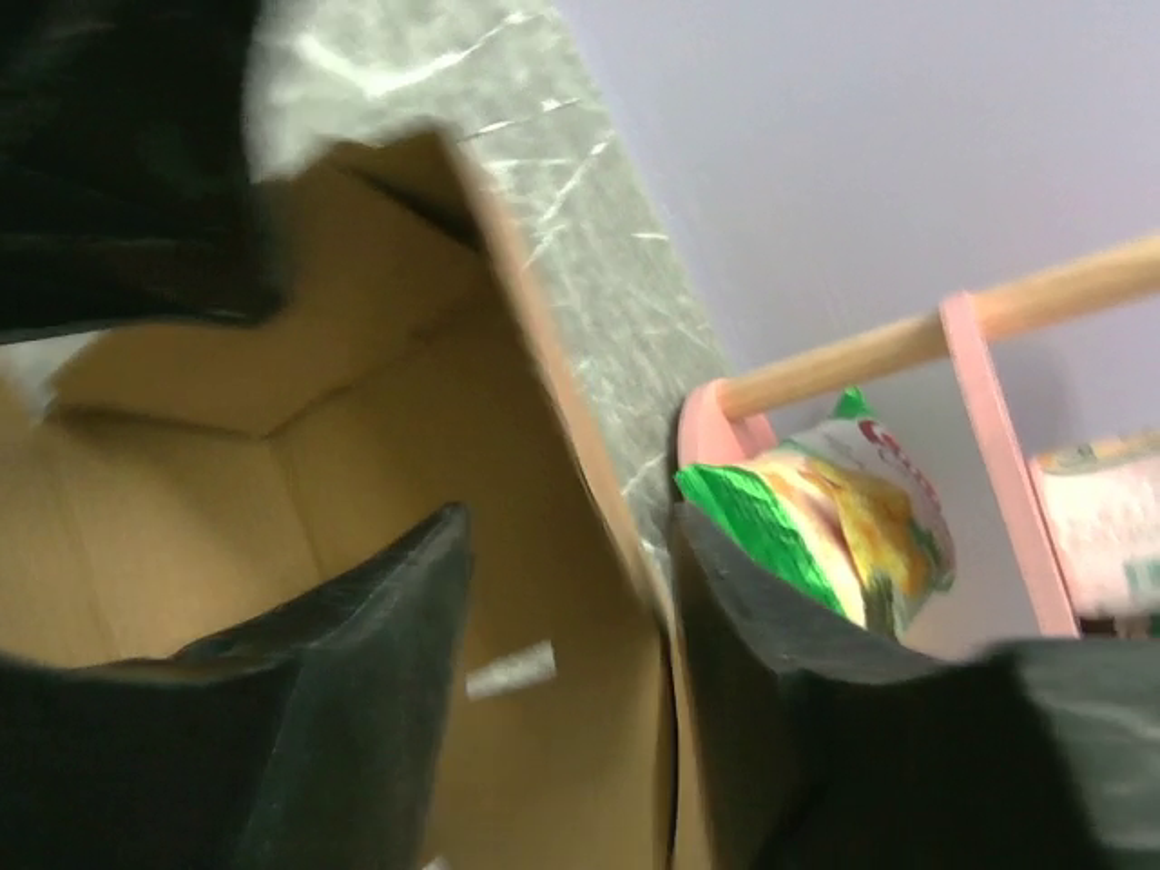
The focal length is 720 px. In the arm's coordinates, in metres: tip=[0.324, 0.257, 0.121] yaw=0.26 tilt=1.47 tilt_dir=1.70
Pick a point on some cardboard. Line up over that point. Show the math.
Cardboard: pixel (211, 470)
Spot straight below the gripper: (259, 608)
Gap right in the picture ≈ -0.026 m
Gap up in the picture ≈ 0.033 m
Picture right, in the arm's axes = (cos(yaw), sin(yaw)) = (cos(0.26), sin(0.26)) = (0.966, 0.257)
Picture up, in the arm's axes = (-sin(yaw), cos(yaw)) = (-0.257, 0.966)
Move = gap right × picture right + gap up × picture up = -0.026 × (0.966, 0.257) + 0.033 × (-0.257, 0.966) = (-0.034, 0.025) m
Goal = tip + move = (0.324, 0.257) + (-0.034, 0.025) = (0.290, 0.282) m
Distance to move = √((-0.034)² + 0.025²) = 0.042 m
Lined up already (within 0.02 m)? 0.042 ≥ 0.02, so no
